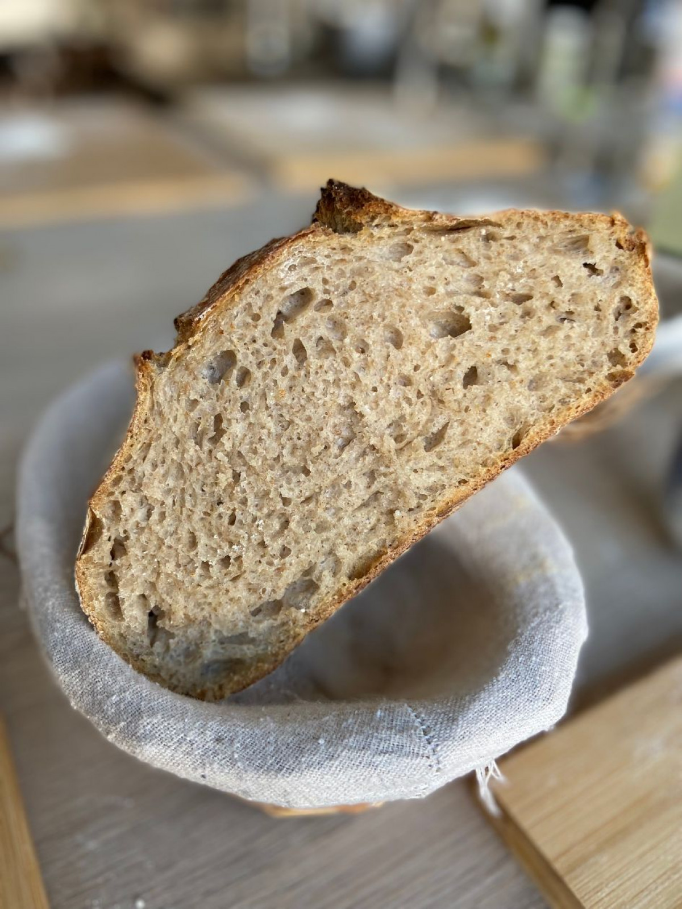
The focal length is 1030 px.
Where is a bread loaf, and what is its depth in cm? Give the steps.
Position in the image: (345, 417)
Opposite edges: (90, 617), (618, 217)
Size in pixels = √((618 − 90)² + (617 − 217)²) = 662 px
Real size ≈ 24.0 cm
Distance from the camera = focal length × real size / size in pixels = 1030 × 24.0 / 662 = 37.3 cm
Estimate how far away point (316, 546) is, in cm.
38.4
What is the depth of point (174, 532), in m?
0.381
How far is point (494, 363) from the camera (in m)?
0.373
